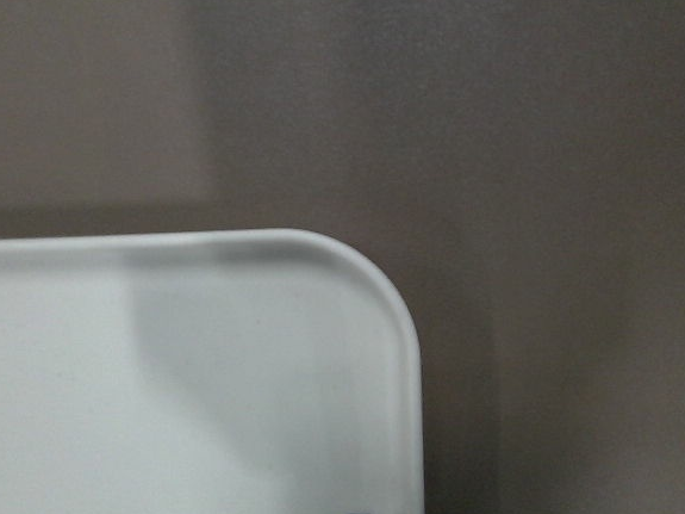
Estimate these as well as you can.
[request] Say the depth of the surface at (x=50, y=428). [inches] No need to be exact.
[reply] 6in
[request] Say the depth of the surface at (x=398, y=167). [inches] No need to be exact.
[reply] 6in
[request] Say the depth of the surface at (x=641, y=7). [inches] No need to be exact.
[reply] 5in
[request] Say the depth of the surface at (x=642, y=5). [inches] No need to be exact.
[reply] 5in
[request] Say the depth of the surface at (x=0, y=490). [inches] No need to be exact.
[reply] 6in
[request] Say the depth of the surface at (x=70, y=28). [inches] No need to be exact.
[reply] 6in
